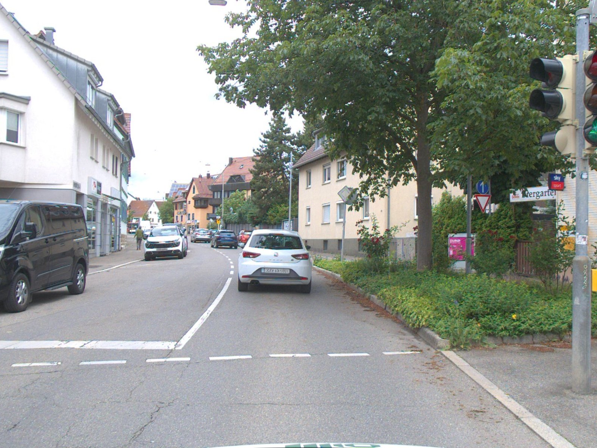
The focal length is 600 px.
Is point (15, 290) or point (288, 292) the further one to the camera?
point (288, 292)

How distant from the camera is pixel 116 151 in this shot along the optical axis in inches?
1413

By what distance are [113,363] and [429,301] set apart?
4.64 metres

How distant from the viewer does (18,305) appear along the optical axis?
34.2 ft

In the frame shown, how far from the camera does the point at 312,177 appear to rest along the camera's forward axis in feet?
158

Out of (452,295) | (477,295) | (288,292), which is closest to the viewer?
(477,295)

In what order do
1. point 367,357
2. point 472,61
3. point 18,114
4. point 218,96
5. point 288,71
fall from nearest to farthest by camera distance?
point 367,357 → point 472,61 → point 288,71 → point 218,96 → point 18,114

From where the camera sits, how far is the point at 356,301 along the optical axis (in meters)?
12.6

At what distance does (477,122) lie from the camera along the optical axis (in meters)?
10.3

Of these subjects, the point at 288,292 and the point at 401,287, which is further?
the point at 288,292

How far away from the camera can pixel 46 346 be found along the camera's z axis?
745cm

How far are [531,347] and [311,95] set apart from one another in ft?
27.9

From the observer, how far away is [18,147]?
24.1 metres

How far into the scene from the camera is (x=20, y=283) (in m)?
10.6

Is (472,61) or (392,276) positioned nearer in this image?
(472,61)

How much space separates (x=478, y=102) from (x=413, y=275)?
15.7 ft

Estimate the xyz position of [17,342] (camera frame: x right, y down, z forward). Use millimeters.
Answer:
(-3555, 1433, 7640)

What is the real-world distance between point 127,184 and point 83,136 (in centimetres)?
1925

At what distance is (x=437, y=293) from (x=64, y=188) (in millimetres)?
19443

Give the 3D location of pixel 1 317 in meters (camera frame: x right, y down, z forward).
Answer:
(-4.91, 1.47, 9.99)

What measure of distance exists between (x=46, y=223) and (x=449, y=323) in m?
8.19

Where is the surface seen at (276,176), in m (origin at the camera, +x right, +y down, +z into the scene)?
(-2.17, -4.39, 58.87)

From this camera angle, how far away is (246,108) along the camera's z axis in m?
13.6
